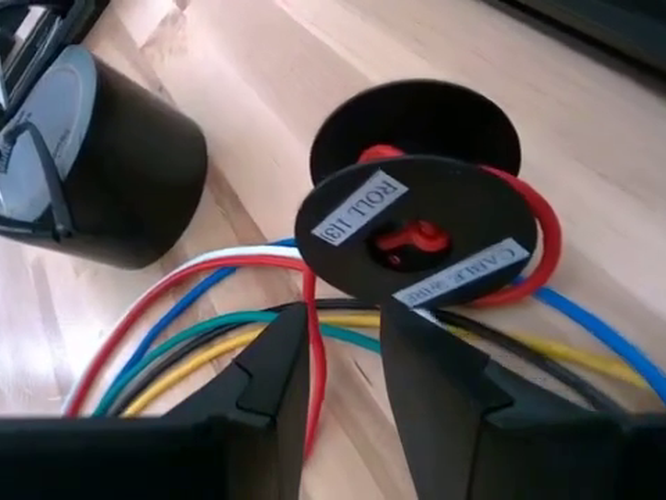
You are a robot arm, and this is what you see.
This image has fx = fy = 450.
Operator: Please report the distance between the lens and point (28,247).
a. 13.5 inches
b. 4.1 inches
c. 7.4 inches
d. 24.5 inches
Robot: a
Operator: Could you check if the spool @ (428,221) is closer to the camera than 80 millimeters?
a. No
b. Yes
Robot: a
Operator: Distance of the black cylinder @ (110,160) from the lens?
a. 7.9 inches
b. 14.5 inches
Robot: a
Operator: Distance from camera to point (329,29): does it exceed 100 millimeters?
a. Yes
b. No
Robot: a
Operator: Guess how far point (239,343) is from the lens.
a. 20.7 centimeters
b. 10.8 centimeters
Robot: a
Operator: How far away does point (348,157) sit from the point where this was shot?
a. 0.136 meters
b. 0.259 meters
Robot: a
